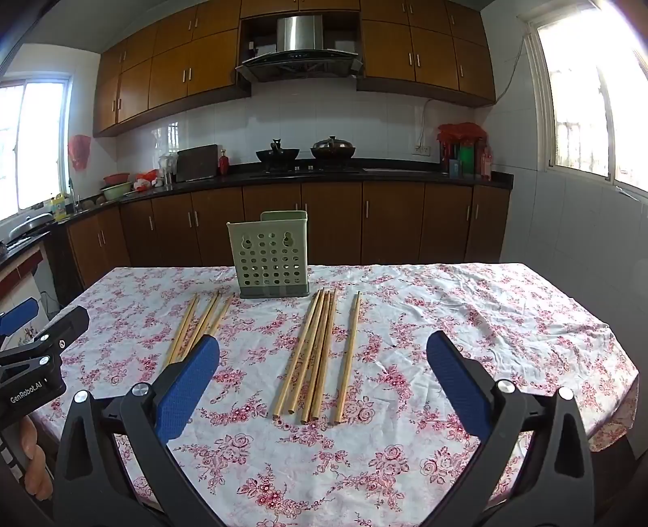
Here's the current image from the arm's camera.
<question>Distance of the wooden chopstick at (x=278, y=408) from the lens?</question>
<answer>22.4 centimeters.</answer>
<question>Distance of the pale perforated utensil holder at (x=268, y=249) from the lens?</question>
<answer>40.1 centimeters.</answer>
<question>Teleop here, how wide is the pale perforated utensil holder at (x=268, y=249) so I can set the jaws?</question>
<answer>Just about 12.4 centimeters.</answer>
